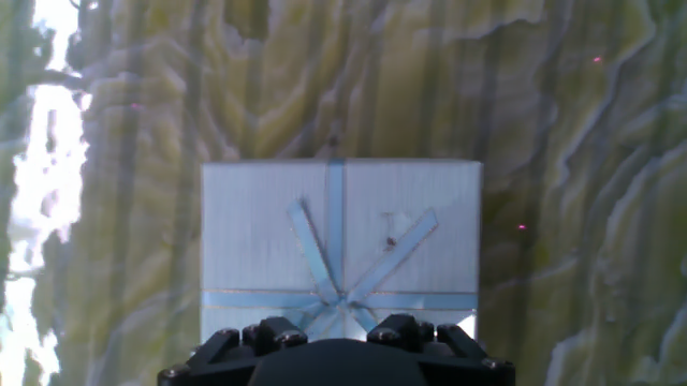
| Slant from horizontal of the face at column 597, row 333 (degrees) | 0 degrees |
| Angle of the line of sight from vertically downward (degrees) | 5 degrees |
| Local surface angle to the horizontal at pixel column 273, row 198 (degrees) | 0 degrees |
